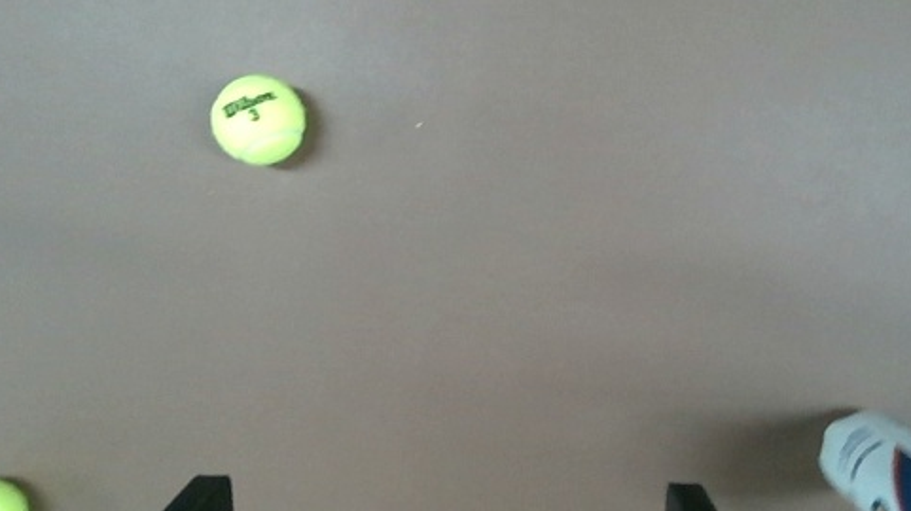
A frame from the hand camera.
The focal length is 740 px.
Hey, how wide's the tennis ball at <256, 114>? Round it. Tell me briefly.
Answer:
Measured across, the tennis ball at <256, 114> comes to 0.07 meters.
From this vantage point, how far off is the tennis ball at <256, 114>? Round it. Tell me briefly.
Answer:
The camera is separated from the tennis ball at <256, 114> by 0.54 meters.
